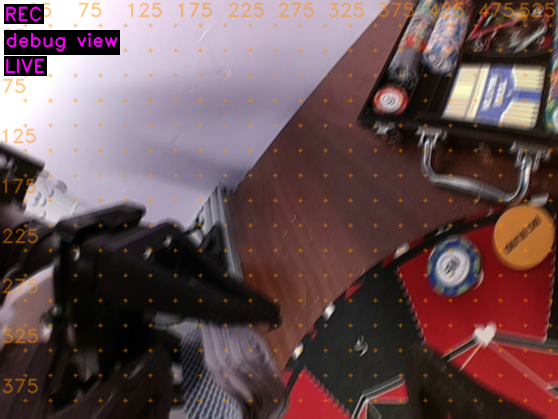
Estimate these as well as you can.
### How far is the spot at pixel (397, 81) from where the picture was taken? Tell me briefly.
0.312 meters, roughly.

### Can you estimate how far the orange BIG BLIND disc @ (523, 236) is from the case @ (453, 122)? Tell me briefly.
That's roughly 0.108 meters.

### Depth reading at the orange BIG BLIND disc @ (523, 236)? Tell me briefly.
I'd say 0.162 meters.

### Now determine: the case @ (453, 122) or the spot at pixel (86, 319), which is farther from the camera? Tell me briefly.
Looks like the case @ (453, 122).

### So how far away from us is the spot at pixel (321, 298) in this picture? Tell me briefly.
Depth: 0.299 meters.

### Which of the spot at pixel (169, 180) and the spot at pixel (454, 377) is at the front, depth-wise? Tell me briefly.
The spot at pixel (454, 377), by the look of it.

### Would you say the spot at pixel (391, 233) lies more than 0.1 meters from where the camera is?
yes

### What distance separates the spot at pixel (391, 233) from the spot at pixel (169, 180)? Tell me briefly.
It comes to 0.497 meters.

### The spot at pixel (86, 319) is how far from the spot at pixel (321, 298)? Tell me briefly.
~0.239 meters

